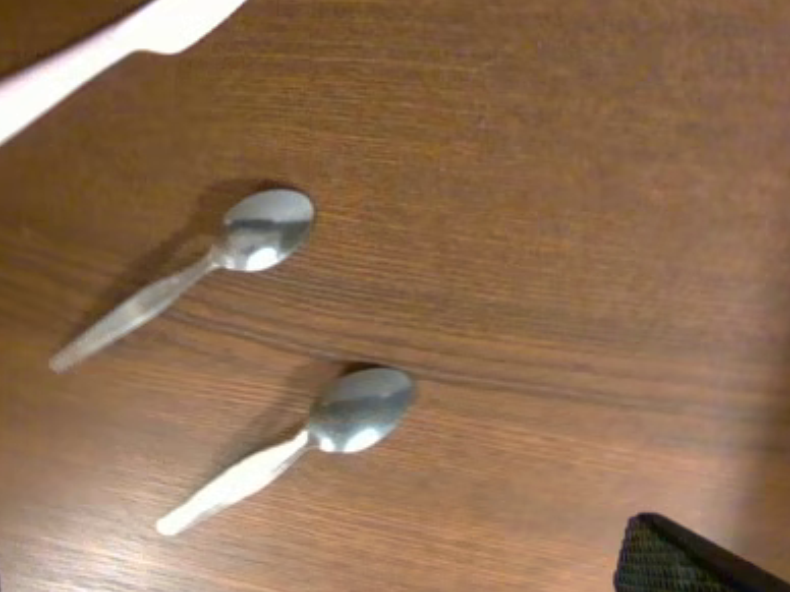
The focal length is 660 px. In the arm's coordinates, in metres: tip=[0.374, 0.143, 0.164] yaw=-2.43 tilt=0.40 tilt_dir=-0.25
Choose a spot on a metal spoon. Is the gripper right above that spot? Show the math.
Metal spoon: at (361, 407)
Going straight down, the gripper lands at: (410, 351)
Error right in the picture ~ -0.017 m
Error up in the picture ~ -0.021 m
Picture right, in the arm's axes = (cos(yaw), sin(yaw)) = (cos(-2.43), sin(-2.43)) = (-0.757, -0.653)
Picture up, in the arm's axes = (-sin(yaw), cos(yaw)) = (0.653, -0.757)
Move = error right * picture right + error up * picture up = -0.017 * (-0.757, -0.653) + (-0.021) * (0.653, -0.757) = (-0.001, 0.027) m
New position = tip + move = (0.374, 0.143) + (-0.001, 0.027) = (0.373, 0.170) m
Length of the move = sqrt((-0.001)**2 + 0.027**2) = 0.027 m
Lined up (within 0.02 m)? 0.027 >= 0.02, so no
